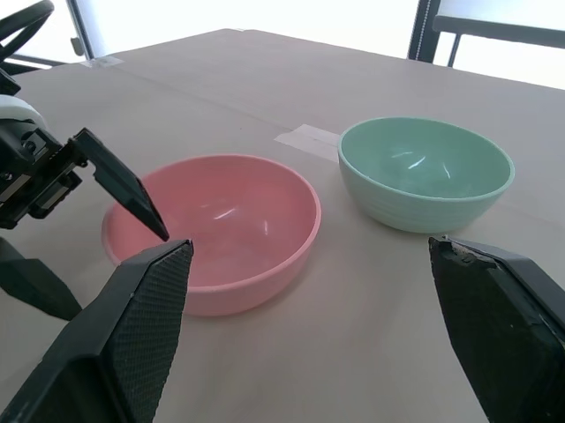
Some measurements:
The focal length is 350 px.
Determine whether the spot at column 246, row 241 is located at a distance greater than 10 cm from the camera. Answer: yep
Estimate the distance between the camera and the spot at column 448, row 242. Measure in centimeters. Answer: The spot at column 448, row 242 sits 9.3 cm from the camera.
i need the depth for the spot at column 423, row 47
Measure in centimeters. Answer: From the lens, the spot at column 423, row 47 is about 89.6 cm away.
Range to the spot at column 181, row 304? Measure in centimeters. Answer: The estimated depth of the spot at column 181, row 304 from the camera is 9.1 cm.
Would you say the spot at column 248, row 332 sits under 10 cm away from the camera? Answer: nope
